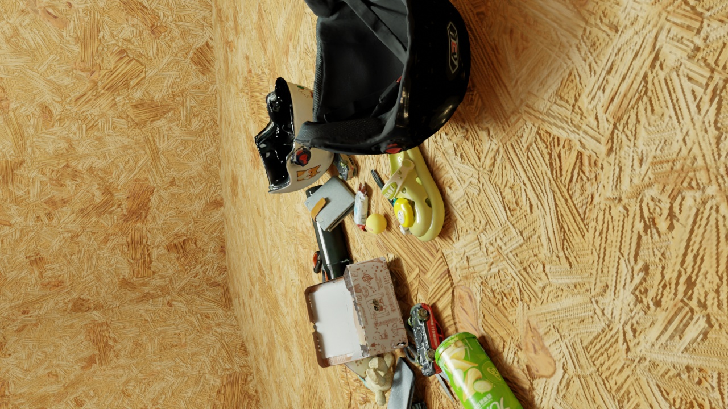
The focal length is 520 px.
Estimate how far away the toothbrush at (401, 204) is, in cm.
97.6
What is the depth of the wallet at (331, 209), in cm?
117.4
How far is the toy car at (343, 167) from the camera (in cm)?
113.8
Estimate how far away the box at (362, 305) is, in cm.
105.5
